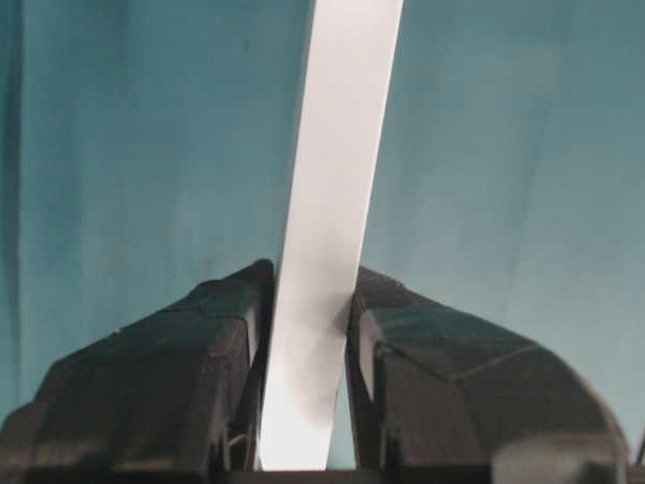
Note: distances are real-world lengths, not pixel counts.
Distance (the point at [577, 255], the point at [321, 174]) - 0.369 m.
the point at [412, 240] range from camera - 0.443 m.
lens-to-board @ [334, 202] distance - 0.122 m.
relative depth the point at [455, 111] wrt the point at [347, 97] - 0.306 m.
